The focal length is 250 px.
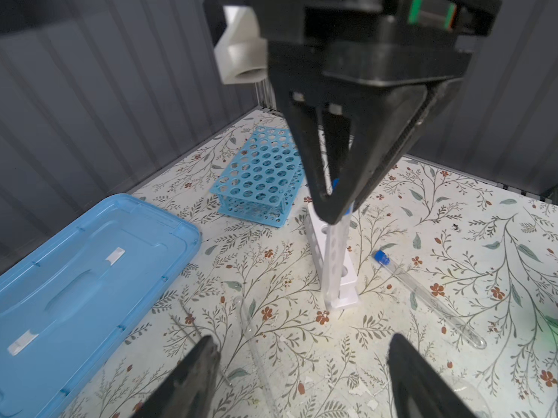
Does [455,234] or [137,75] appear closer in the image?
[455,234]

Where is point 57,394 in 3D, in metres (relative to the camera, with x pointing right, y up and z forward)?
(-0.254, -0.200, 0.320)

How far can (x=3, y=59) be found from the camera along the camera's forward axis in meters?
0.390

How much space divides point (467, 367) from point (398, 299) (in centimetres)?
9.7

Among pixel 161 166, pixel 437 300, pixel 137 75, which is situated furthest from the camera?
pixel 161 166

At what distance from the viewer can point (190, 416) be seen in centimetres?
8.1

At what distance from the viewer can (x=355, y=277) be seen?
1.025ft

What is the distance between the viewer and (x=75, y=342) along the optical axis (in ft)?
1.176

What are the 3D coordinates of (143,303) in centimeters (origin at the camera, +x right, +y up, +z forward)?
(-19.1, -12.5, 38.2)

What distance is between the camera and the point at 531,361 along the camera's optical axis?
0.870ft

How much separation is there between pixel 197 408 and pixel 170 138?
2.048 ft

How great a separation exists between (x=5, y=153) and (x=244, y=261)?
0.400 m

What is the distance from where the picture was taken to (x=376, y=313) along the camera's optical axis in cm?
32.7

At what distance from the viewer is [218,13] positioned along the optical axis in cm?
14.5

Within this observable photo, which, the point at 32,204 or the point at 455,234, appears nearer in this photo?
the point at 455,234

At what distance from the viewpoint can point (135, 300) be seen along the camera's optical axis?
1.266 ft

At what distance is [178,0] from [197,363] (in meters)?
0.643

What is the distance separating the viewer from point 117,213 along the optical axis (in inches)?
20.14

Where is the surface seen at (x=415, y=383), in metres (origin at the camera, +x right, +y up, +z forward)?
(0.039, -0.046, 0.069)

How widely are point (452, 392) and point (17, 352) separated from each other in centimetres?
49.9

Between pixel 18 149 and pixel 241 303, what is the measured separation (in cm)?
42.3

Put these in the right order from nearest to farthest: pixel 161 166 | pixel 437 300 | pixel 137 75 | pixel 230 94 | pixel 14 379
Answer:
pixel 437 300 < pixel 14 379 < pixel 137 75 < pixel 161 166 < pixel 230 94
